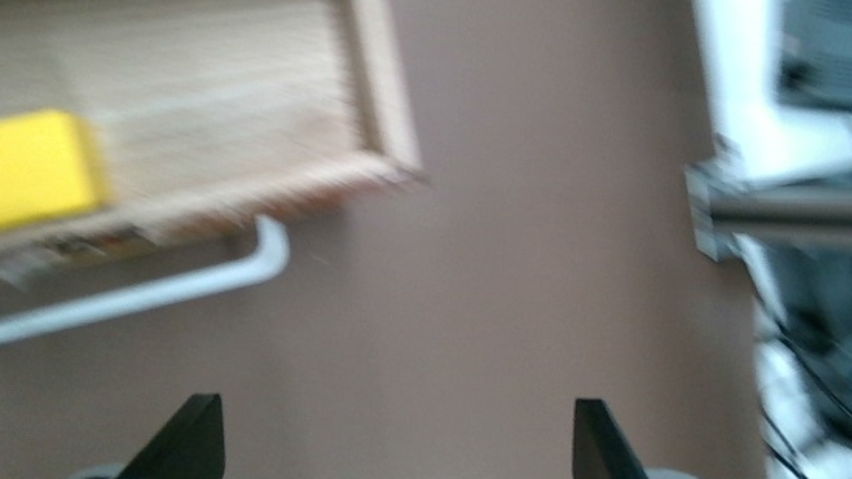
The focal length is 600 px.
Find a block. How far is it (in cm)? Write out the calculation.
Location: (27, 167)
Edge pixels: (18, 114), (42, 221)
Apparent span = sqrt((42 - 18)^2 + (221 - 114)^2) = 110 px
Real span ≈ 5.2 cm
Depth = focal length * real span / apparent span = 600 * 5.2 / 110 = 28.4 cm
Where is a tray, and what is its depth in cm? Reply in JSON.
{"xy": [209, 70], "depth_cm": 34.3}
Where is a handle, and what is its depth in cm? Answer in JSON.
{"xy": [118, 300], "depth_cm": 35.4}
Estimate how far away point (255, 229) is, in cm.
47.3
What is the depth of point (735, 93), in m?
0.527
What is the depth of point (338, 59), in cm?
36.4
